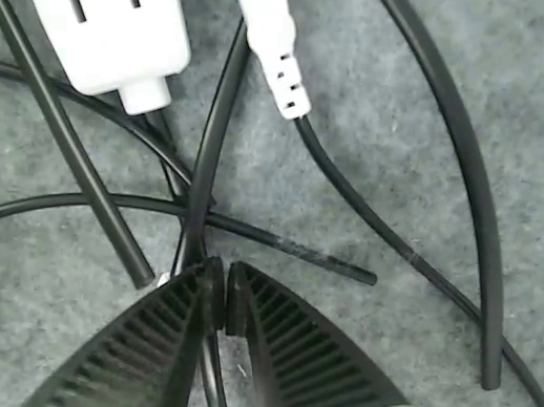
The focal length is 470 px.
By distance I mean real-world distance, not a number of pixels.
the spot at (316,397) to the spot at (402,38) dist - 4 inches
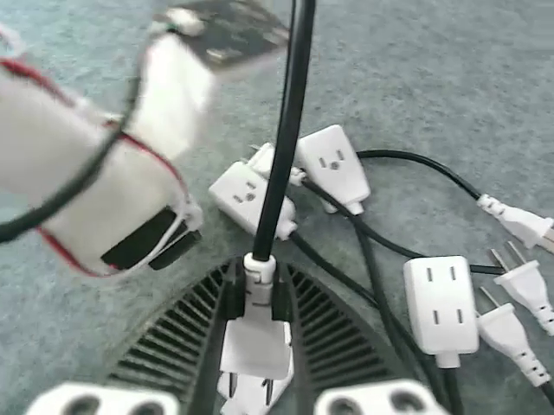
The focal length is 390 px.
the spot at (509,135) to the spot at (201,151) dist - 8 inches
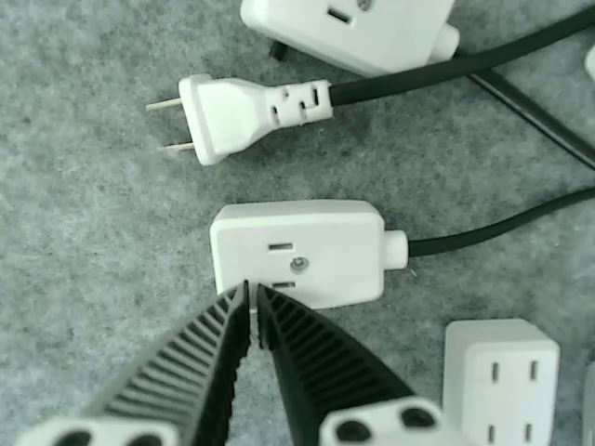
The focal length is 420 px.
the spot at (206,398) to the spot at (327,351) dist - 1 inch
